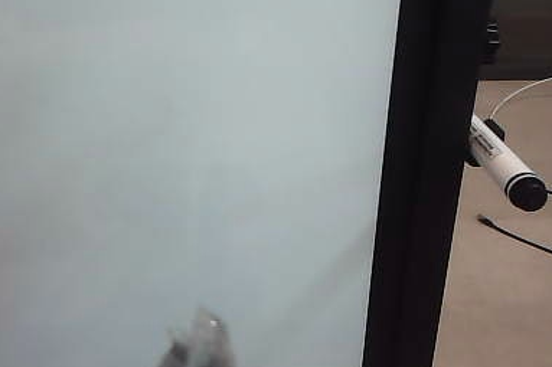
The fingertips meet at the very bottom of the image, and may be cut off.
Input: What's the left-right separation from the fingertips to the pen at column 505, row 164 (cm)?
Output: 11.5 cm to the right.
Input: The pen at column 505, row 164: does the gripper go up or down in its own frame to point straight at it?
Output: Down.
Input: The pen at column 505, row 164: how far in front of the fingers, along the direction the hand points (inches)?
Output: Around 6.6 in.
